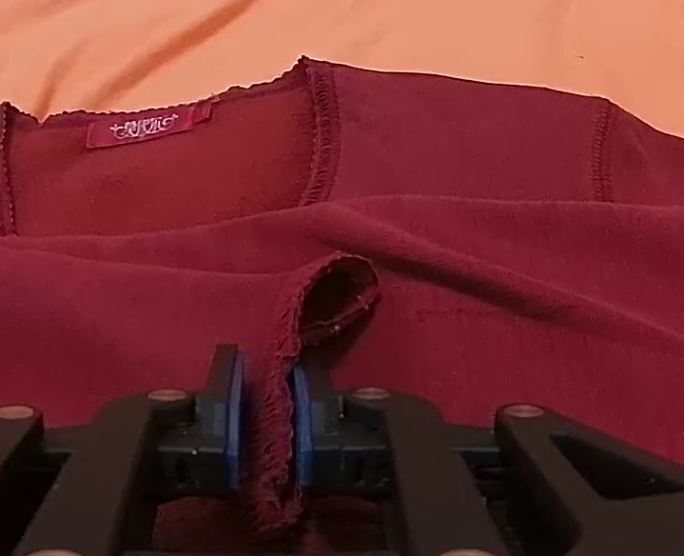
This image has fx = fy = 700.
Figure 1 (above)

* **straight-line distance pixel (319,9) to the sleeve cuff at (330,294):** 229mm
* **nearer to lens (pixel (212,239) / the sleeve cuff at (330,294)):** The sleeve cuff at (330,294)
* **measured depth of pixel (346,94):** 270mm
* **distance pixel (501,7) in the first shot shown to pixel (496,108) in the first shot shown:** 108mm
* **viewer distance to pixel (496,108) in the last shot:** 249mm
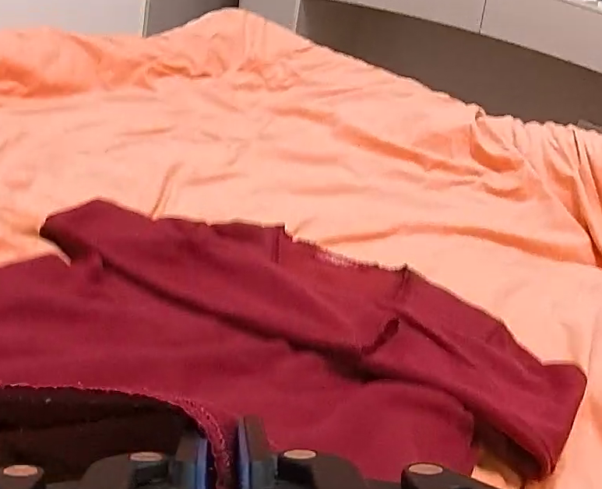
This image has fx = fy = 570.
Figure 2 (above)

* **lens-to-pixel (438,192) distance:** 914mm
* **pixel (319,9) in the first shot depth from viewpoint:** 350mm
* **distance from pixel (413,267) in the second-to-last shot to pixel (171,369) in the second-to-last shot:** 68mm
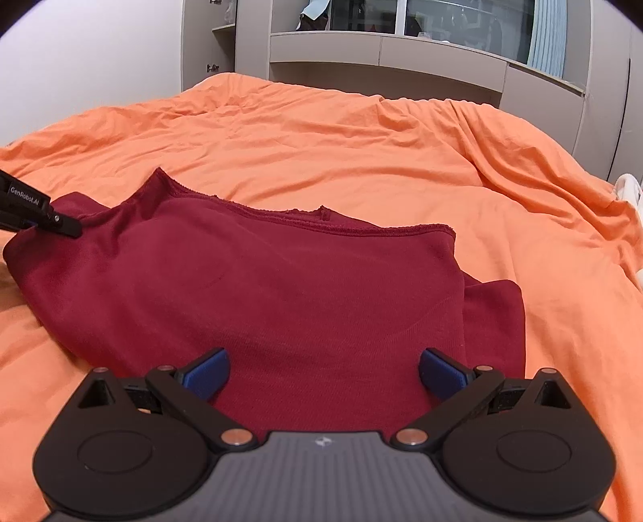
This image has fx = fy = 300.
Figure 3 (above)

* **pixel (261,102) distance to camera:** 923mm
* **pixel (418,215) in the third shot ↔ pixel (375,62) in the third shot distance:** 1405mm
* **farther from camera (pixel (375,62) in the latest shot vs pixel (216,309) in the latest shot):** Pixel (375,62) in the latest shot
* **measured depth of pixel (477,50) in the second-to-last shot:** 1975mm
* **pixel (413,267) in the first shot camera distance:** 188mm
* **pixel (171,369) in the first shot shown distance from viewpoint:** 164mm
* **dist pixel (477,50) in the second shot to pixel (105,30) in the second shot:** 1380mm
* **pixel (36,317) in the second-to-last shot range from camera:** 350mm
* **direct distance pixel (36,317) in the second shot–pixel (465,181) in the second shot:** 772mm
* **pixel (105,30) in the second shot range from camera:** 2017mm
